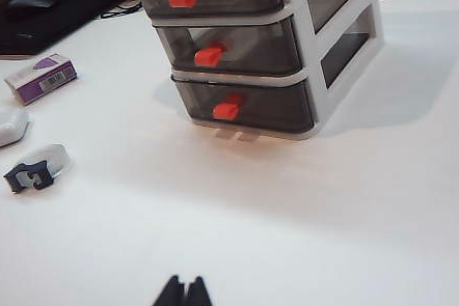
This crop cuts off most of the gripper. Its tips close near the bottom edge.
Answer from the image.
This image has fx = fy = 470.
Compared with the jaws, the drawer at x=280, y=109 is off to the right.
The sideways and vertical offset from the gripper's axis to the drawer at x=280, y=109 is 4.0cm right and 10.2cm down.
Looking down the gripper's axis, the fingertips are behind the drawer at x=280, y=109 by 24.3cm.
